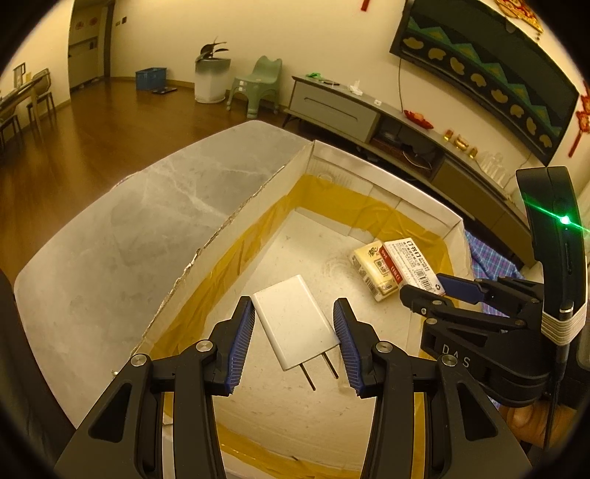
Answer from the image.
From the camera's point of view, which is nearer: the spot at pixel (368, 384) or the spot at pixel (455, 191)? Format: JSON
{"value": "spot at pixel (368, 384)"}
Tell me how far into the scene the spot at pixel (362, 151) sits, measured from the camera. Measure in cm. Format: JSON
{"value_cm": 156.1}
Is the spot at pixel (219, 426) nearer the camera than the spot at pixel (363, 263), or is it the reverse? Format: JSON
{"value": "spot at pixel (219, 426)"}
